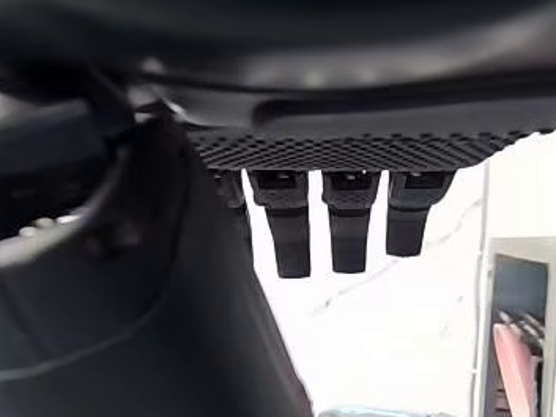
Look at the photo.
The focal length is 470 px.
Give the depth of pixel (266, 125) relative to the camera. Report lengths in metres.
0.067
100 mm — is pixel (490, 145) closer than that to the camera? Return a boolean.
true
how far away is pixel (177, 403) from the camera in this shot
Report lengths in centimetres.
6.3
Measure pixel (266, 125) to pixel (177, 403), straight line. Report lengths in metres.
0.039
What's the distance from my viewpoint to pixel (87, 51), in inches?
2.2
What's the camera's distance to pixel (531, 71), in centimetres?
5.9
